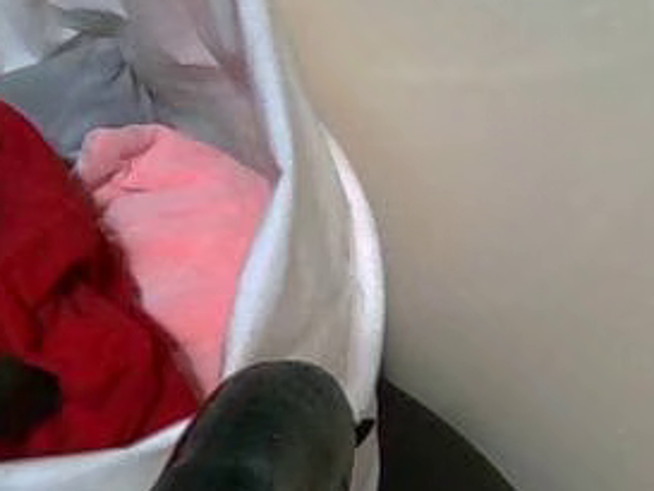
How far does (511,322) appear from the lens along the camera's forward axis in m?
0.47

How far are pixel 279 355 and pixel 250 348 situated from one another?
2.2cm

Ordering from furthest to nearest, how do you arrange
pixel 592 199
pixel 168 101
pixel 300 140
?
pixel 168 101
pixel 592 199
pixel 300 140

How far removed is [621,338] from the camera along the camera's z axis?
0.43 meters

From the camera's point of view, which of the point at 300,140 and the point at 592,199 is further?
the point at 592,199

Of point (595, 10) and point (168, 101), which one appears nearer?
point (595, 10)

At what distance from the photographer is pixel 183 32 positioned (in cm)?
44.8

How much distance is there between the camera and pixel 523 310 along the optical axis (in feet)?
1.52

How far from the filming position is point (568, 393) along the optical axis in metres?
0.48

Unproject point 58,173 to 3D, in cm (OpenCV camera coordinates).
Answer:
(-10.5, -2.7, 41.2)

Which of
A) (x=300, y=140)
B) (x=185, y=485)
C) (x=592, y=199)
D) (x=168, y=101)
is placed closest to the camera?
(x=185, y=485)

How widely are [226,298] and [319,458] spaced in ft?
1.06

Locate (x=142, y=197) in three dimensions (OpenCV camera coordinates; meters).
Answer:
(-0.080, -0.020, 0.453)

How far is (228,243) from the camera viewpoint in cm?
42.7

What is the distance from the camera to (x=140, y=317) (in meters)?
0.38

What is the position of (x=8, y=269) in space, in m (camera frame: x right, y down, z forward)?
(-0.111, 0.010, 0.362)

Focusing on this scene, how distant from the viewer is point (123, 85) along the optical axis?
482 mm

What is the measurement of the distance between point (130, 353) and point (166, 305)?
6.1 centimetres

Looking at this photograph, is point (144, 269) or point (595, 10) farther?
point (144, 269)

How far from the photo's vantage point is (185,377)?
0.38 m

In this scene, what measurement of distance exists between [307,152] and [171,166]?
0.15 metres

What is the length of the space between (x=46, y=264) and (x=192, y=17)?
5.17 inches

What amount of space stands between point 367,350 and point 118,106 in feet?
0.64
